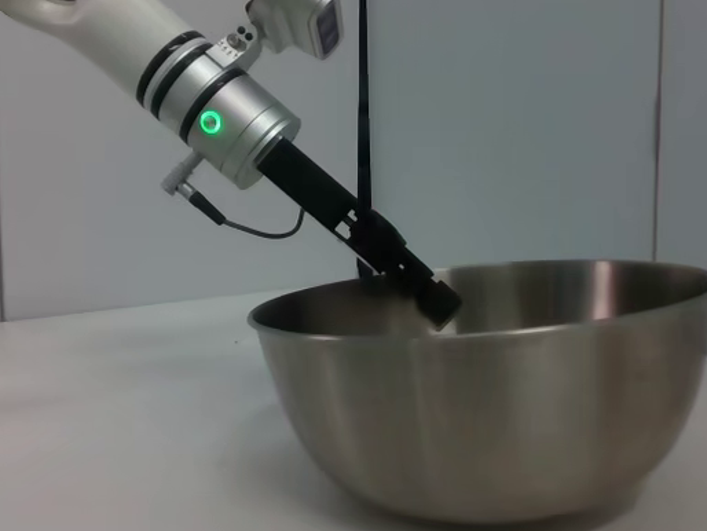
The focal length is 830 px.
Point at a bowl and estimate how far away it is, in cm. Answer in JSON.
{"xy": [535, 410], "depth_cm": 31.4}
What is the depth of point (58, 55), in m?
0.785
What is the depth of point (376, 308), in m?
0.492
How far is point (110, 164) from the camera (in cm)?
82.7
